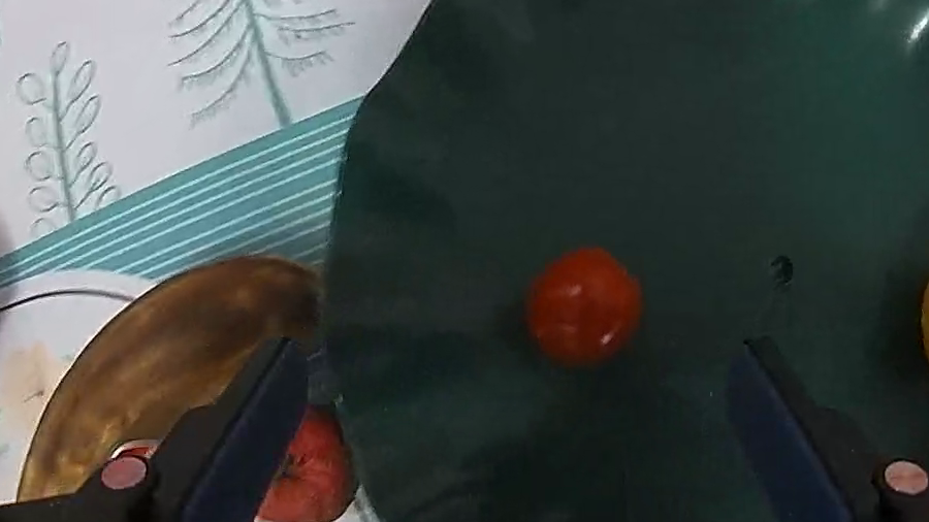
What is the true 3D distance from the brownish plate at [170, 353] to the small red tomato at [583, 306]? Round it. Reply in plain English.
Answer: The estimated distance from the small red tomato at [583, 306] to the brownish plate at [170, 353] is 0.10 meters.
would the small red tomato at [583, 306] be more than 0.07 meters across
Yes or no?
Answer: no
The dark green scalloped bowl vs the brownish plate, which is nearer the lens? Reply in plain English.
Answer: Comparing how far the dark green scalloped bowl and the brownish plate are from the camera, the nearer is the brownish plate.
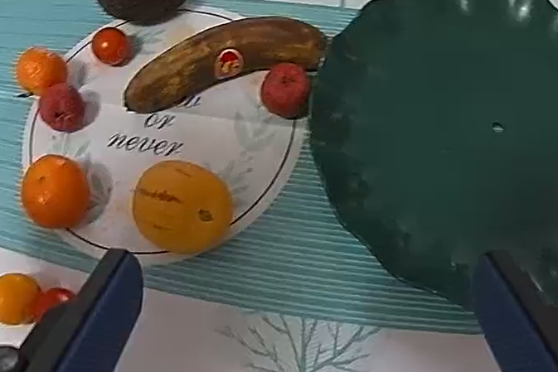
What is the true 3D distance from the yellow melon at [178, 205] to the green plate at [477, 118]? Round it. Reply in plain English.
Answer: The estimated distance from the green plate at [477, 118] to the yellow melon at [178, 205] is 0.20 meters.
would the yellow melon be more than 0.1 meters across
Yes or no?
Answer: no
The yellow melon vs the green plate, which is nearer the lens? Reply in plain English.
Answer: Comparing how far the yellow melon and the green plate are from the camera, the nearer is the yellow melon.
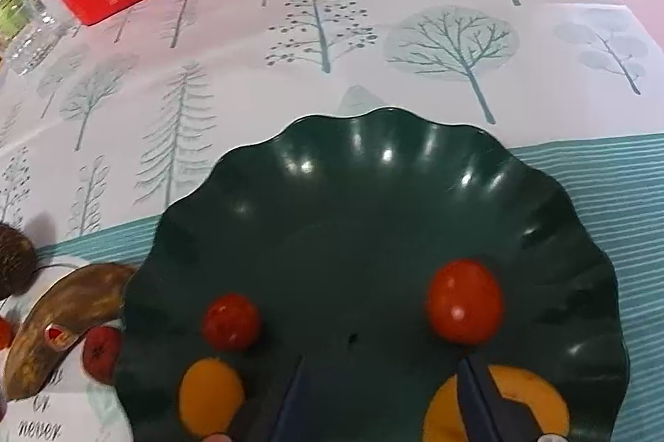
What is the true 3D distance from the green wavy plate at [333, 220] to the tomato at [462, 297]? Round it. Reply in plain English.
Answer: The estimated distance from the tomato at [462, 297] to the green wavy plate at [333, 220] is 0.08 meters.
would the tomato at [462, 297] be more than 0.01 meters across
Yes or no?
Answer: yes
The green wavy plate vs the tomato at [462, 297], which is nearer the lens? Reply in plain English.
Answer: Comparing how far the green wavy plate and the tomato at [462, 297] are from the camera, the nearer is the tomato.
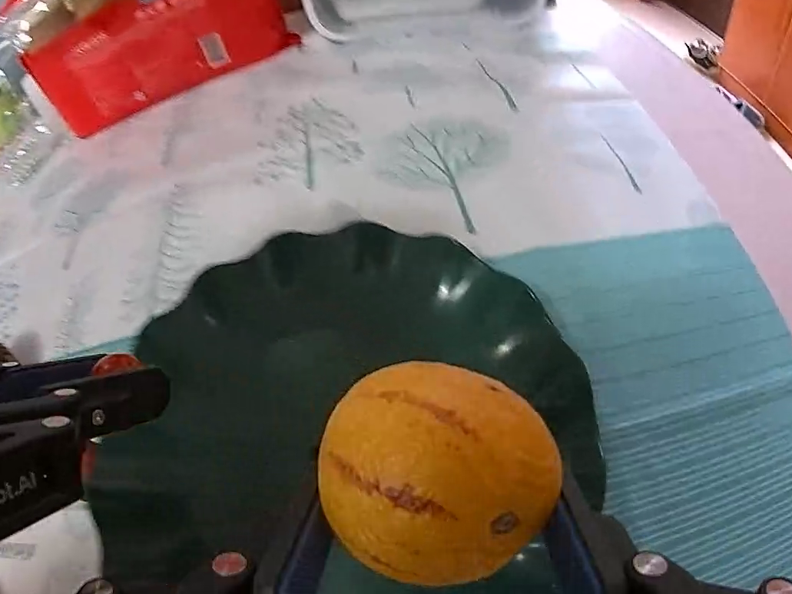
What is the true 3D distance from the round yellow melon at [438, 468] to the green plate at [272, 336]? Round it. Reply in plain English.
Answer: The estimated distance from the green plate at [272, 336] to the round yellow melon at [438, 468] is 0.17 meters.
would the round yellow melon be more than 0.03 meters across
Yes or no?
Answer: yes
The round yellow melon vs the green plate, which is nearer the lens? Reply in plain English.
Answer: Comparing how far the round yellow melon and the green plate are from the camera, the nearer is the round yellow melon.
